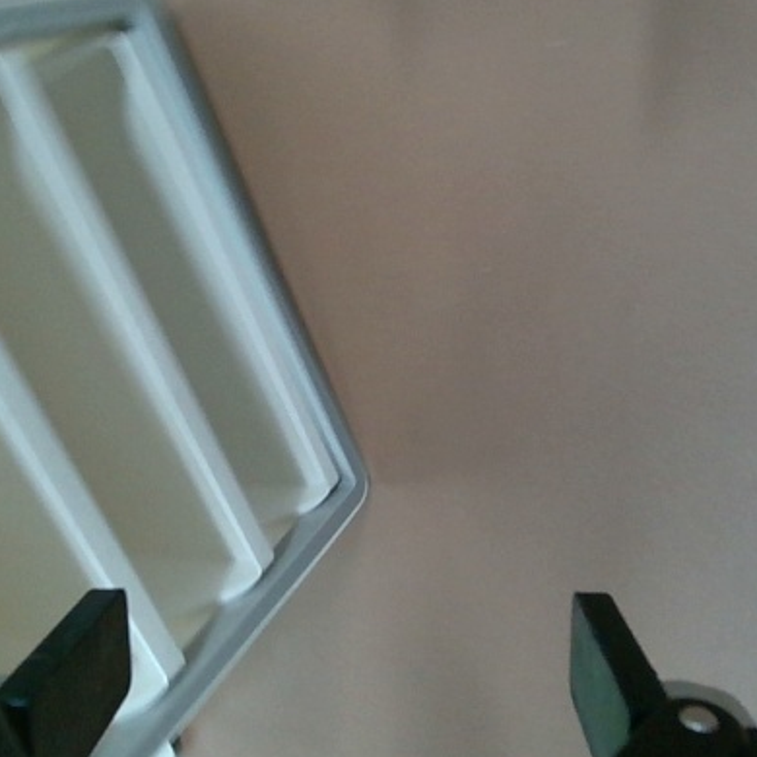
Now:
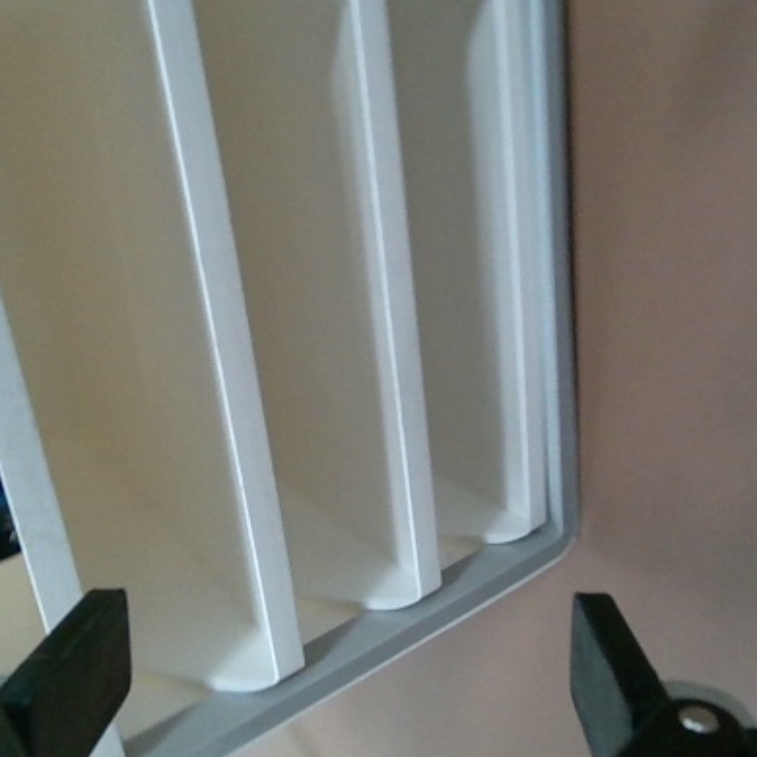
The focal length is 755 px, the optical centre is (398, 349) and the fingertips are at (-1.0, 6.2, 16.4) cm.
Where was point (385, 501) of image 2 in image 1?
[203, 515]
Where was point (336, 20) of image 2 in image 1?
[11, 131]
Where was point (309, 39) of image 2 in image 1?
out of view
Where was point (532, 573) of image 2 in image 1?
[345, 521]
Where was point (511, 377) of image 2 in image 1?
[266, 375]
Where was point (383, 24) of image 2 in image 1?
[53, 124]
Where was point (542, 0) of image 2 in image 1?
[175, 75]
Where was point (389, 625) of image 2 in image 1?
[245, 605]
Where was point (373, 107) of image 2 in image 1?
[69, 189]
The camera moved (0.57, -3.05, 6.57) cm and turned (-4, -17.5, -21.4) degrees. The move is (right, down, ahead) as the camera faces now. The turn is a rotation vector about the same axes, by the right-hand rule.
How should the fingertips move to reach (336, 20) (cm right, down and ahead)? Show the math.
Match in image 1: (11, 131)
Lens distortion: small, but the parallax is too slight for a reliable depth
Estimated depth ≈ 25.0 cm
Right of the camera = (x - centre x) * depth / focal length = (336 - 398) * 25.0 / 755 = -2.1 cm
Down from the camera = (y - centre y) * depth / focal length = (20 - 349) * 25.0 / 755 = -10.9 cm
From the fingertips = (right, down, depth) - fingertips = (-2.1, -10.9, 25.0) - (-1.0, 6.2, 16.4) = (-1.1, -17.1, 8.6) cm
Would the fingertips close on that exact spot? no
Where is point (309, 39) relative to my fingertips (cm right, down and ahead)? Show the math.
Match in image 1: out of view, so can't triangulate
Estimated depth ≈ 26.2 cm
Right of the camera = (x - centre x) * depth / focal length = (309 - 398) * 26.2 / 755 = -3.1 cm
Down from the camera = (y - centre y) * depth / focal length = (39 - 349) * 26.2 / 755 = -10.8 cm
From the fingertips = (right, down, depth) - fingertips = (-3.1, -10.8, 26.2) - (-1.0, 6.2, 16.4) = (-2.1, -17.0, 9.8) cm
Would the fingertips close on that exact spot? no
